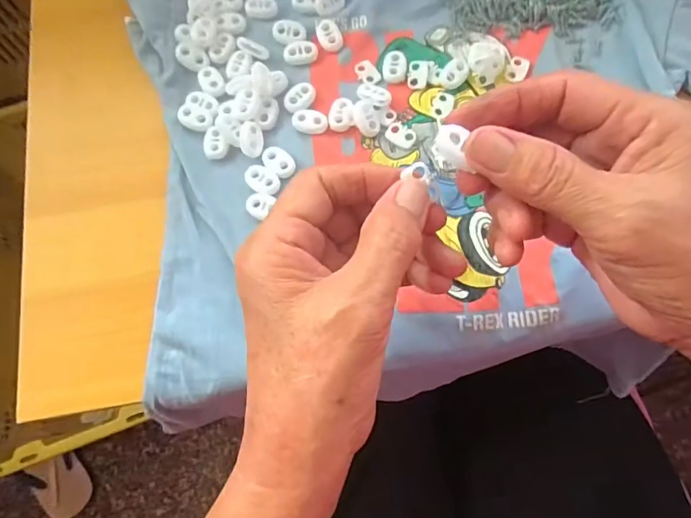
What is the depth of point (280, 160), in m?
0.29
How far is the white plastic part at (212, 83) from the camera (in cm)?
31.0
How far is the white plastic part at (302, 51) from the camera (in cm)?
31.5
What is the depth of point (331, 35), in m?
0.32
